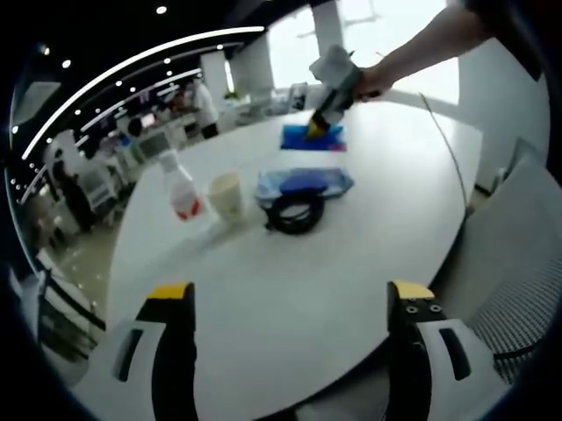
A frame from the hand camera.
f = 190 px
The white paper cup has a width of six centimetres.
